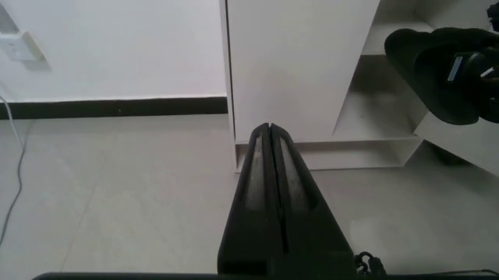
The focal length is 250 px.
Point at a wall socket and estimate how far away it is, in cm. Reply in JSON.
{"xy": [18, 45], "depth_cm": 58.1}
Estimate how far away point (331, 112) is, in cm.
50.5
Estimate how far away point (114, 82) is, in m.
0.69
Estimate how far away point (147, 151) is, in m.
0.69
